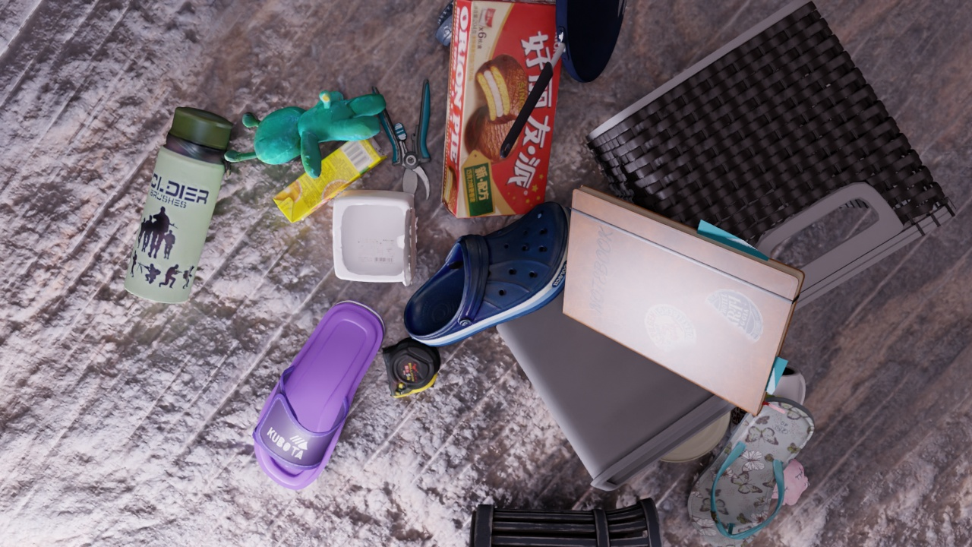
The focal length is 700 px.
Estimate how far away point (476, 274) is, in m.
0.765
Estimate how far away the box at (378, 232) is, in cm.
81.6
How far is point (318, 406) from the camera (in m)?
0.836
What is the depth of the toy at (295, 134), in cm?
81.0
